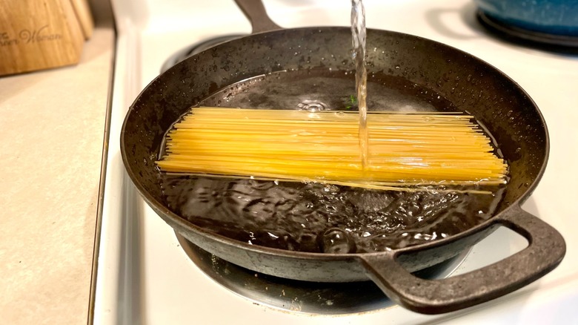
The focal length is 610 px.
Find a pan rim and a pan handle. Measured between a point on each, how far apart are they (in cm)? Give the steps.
Pan rim: pixel (319, 254), depth: about 41.1 cm
Pan handle: pixel (475, 280), depth: about 39.1 cm
Offset across the image: about 10.0 cm
Depth offset = 41.1 - 39.1 = 2.0 cm
Distance = sqrt(offset across the image^2 + depth offset^2) = sqrt(10.0^2 + 2.0^2) = 10.2 cm
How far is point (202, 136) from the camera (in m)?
0.616
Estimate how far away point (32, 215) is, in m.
0.556
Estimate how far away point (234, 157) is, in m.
0.591
